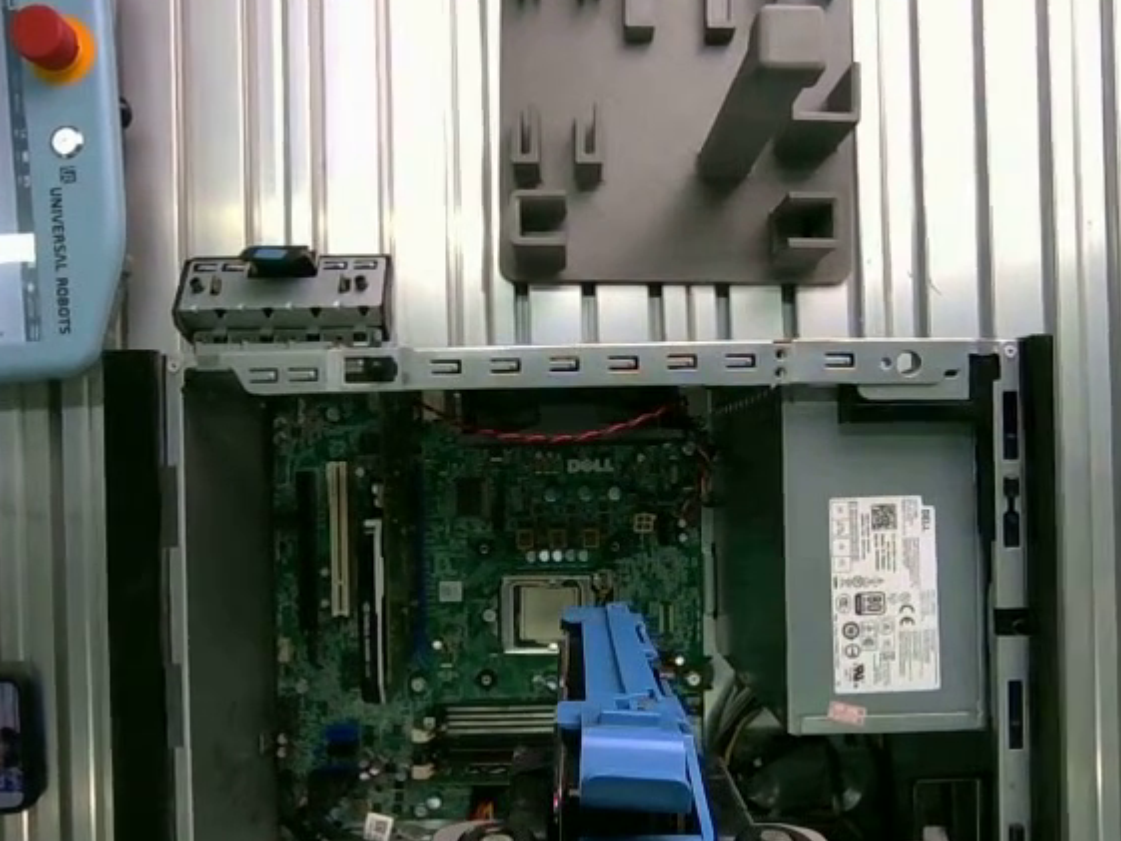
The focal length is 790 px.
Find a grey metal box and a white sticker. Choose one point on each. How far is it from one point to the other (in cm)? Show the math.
Grey metal box: pixel (890, 450), depth ≈ 31.2 cm
White sticker: pixel (878, 570), depth ≈ 31.1 cm
Gap across the image ≈ 4.8 cm
Depth gap = 31.2 - 31.1 = 0.1 cm
Straight-line distance = √(gap across the image² + depth gap²) = √(4.8² + 0.1²) = 4.8 cm
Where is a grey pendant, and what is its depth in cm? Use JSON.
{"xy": [26, 222], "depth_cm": 42.3}
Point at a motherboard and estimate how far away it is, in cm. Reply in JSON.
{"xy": [514, 512], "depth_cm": 44.9}
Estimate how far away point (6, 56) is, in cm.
42.4
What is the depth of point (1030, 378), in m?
0.301
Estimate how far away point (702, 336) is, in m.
0.468
